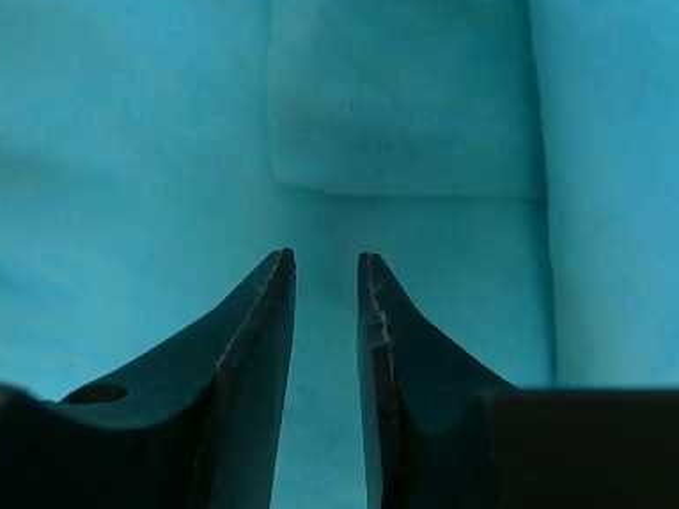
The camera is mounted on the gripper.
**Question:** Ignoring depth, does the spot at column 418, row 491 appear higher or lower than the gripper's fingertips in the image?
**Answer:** lower

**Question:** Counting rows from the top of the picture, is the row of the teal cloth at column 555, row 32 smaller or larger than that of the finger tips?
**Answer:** smaller

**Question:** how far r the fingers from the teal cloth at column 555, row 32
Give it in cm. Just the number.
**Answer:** 6.8

